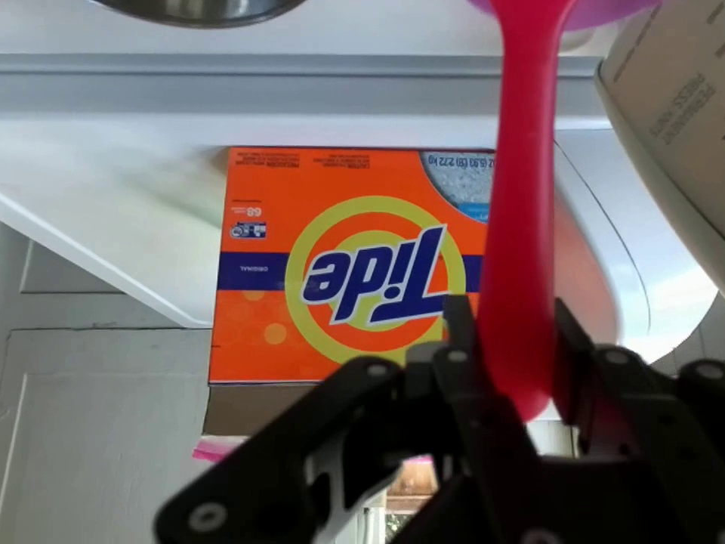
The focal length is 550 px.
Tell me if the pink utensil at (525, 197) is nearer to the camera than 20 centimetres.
yes
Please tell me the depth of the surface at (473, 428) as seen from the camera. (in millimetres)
About 93 millimetres.
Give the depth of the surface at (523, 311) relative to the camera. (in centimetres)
It's 14.2 centimetres away.
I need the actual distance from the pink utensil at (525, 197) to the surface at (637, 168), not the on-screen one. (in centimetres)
17.1 centimetres or so.
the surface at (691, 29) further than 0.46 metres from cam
no
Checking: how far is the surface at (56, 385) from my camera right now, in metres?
Close to 1.351 metres.
